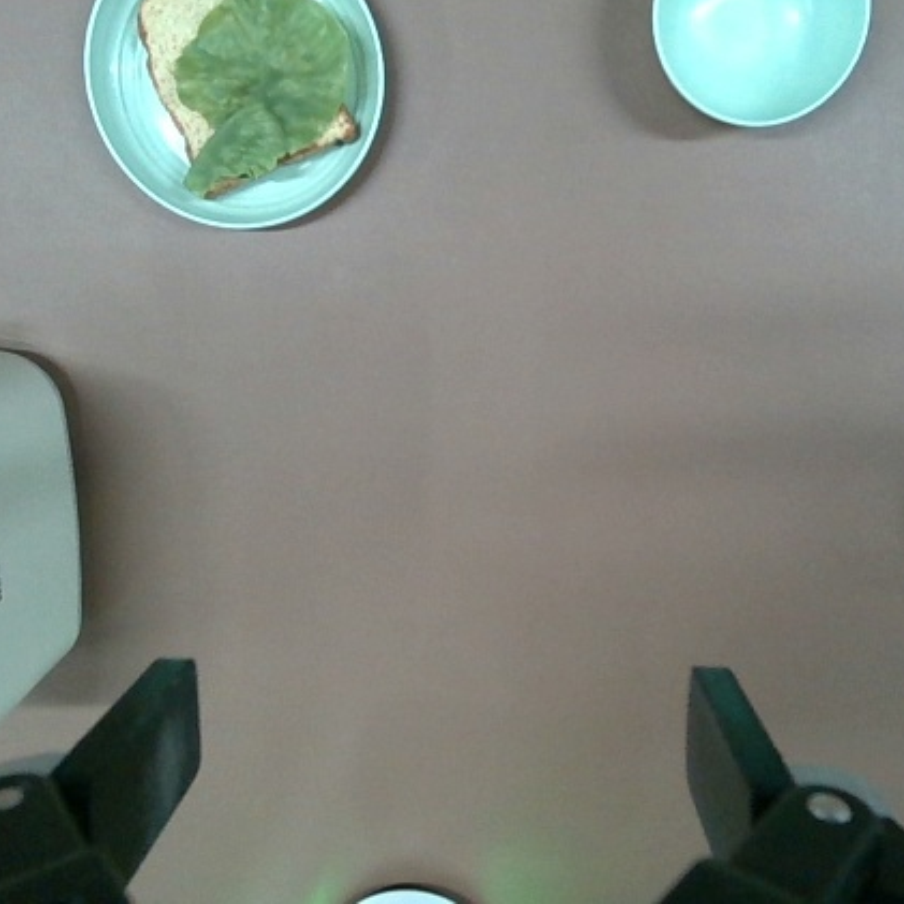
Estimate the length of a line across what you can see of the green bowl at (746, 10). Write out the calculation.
Physical size ≈ 13.6 cm
Opposite edges: (653, 10), (870, 10)
Size in the image = 870 − 653 = 217 px
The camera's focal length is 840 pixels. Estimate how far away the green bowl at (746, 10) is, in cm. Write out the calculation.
Distance = focal length × physical size / size in the image = 840 × 13.6 / 217 = 52.6 cm
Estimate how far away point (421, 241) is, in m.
0.594
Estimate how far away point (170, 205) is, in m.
0.565
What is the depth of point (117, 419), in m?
0.624
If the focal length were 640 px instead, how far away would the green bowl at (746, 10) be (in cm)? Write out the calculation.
Distance = focal length × physical size / size in the image = 640 × 13.6 / 217 = 40.1 cm
